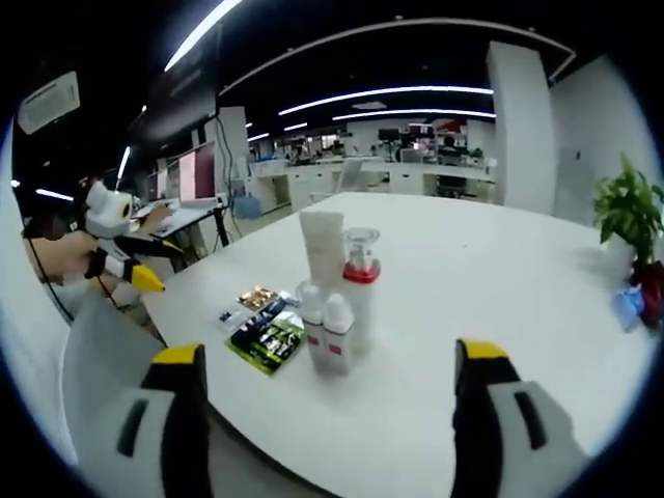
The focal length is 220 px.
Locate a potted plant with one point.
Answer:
(628, 213)

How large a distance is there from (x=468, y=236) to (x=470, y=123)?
18.161 feet

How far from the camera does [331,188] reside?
267.2cm

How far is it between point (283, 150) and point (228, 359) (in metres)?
5.626

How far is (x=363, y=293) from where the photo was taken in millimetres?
230

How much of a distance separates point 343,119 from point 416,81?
2227 mm

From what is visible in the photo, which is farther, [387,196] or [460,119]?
[460,119]

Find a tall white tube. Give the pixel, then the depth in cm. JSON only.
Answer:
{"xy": [323, 247], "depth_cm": 25.0}

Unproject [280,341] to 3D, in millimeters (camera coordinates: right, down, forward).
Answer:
(-75, 142, 301)

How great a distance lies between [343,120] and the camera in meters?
4.994

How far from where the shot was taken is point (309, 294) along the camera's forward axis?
0.731 feet

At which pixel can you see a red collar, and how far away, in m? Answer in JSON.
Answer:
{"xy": [362, 274], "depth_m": 0.228}

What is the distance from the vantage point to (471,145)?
4.197 metres

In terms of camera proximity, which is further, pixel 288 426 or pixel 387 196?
pixel 387 196

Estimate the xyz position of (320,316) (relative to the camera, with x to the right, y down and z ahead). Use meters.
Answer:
(-0.011, 0.073, 0.222)

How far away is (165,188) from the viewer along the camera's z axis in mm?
1202

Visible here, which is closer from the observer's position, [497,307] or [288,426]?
[288,426]

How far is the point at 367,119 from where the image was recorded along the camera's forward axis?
4.880 metres

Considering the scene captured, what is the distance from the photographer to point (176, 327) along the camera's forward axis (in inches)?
13.07

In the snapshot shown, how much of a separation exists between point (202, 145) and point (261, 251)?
491 mm
